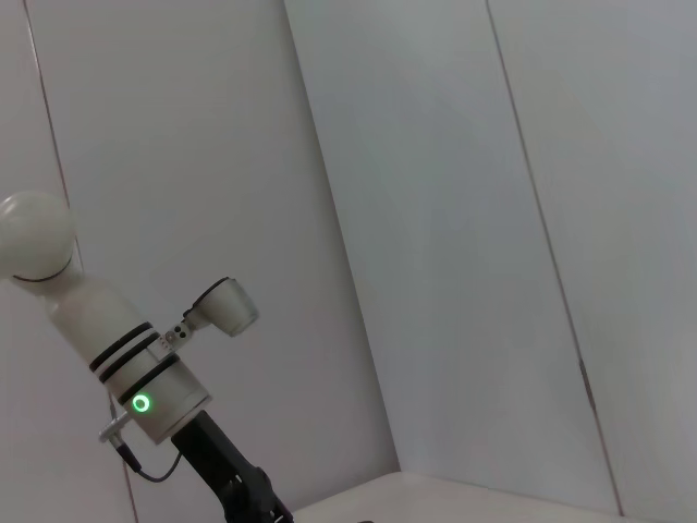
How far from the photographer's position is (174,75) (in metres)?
0.923

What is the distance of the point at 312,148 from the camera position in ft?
3.273

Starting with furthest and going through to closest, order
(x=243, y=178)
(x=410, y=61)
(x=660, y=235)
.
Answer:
(x=243, y=178) → (x=410, y=61) → (x=660, y=235)

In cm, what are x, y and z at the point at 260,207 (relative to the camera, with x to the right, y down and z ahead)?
(-13.9, -8.1, 96.5)

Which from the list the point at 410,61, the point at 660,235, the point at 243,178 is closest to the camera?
the point at 660,235

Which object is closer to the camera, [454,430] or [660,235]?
[660,235]

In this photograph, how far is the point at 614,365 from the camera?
23.84 inches

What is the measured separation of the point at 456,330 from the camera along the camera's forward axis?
0.780m

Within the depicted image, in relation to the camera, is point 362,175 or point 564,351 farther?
point 362,175

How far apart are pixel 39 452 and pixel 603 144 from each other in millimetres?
747

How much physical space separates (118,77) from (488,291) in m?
0.569

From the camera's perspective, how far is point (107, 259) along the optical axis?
0.881 metres

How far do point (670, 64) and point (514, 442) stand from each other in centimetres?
43.1

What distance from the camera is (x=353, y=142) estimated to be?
894 millimetres

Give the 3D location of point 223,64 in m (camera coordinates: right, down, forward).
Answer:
(-0.189, -0.284, 0.951)

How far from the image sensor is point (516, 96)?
2.089 ft

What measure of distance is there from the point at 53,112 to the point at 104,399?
1.240ft

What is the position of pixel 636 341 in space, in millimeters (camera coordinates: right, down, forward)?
(245, 69, 581)

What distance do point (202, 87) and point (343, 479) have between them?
1.983 ft

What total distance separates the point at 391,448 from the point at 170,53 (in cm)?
66.0

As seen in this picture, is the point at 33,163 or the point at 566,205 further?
the point at 33,163

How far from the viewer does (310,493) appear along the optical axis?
0.959 metres

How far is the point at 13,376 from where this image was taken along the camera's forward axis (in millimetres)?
831
